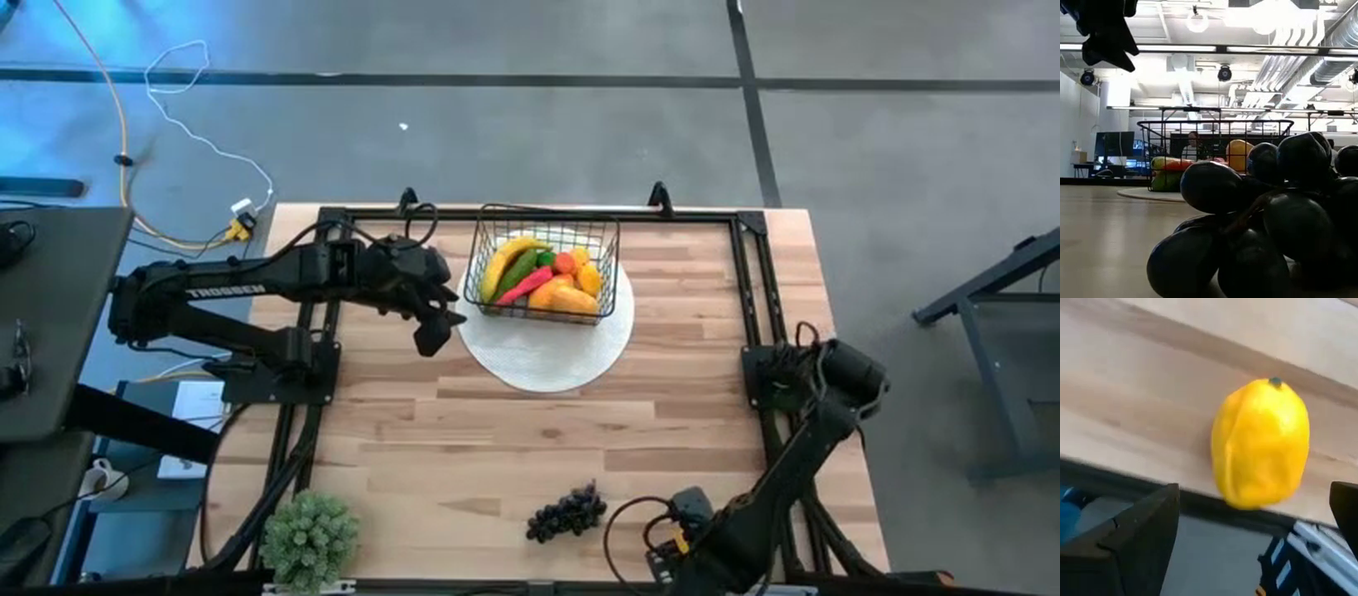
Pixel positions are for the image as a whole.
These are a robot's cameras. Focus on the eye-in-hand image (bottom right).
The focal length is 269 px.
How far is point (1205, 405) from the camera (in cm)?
15.0
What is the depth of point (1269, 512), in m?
0.18
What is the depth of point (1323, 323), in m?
0.14
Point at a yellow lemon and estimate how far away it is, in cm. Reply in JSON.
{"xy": [1260, 443], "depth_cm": 11.1}
